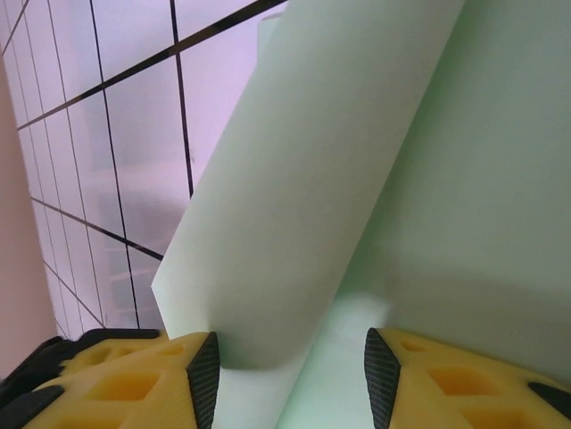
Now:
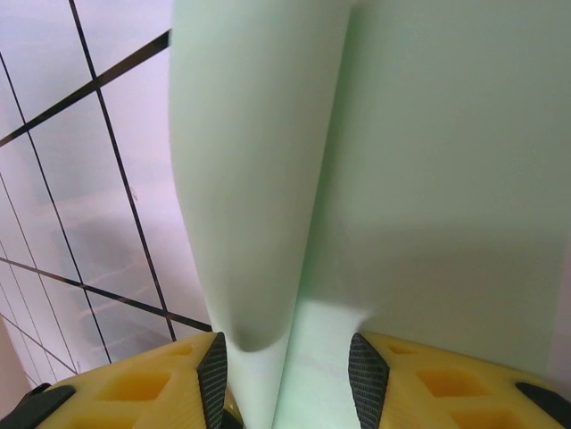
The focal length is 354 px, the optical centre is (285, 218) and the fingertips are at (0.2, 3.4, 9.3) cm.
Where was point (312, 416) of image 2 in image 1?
[334, 397]
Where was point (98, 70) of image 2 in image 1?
[181, 34]
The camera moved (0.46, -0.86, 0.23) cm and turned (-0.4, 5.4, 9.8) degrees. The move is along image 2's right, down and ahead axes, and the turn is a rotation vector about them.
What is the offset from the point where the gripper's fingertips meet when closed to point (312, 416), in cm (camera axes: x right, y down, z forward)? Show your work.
In image 1: (334, 397)
Lens distortion: small
With the camera's turn undone = (334, 397) rotated by (0.4, -5.4, -9.8) degrees = (329, 384)
Parallax in y = 384 − 416 = -32 px
Pixels from centre = 384 − 218 = 166 px
Depth = (focal length × move down − pixels from centre × move ahead) ÷ parallax = (354 × (-0.86) − 166 × 0.23) ÷ (-32) = (-304.44 − 38.18) ÷ (-32) = -342.62 ÷ (-32) = 10.7 cm
Right of the camera = (x − centre x) × depth ÷ focal length = (312 − 285) × 10.7 ÷ 354 = 0.8 cm
Down from the camera = (y − centre y) × depth ÷ focal length = (416 − 218) × 10.7 ÷ 354 = 6.0 cm
From the fingertips = (right, down, depth) − fingertips = (0.8, 6.0, 10.7) − (0.2, 3.4, 9.3) = (0.6, 2.6, 1.4) cm
Between the fingers? no
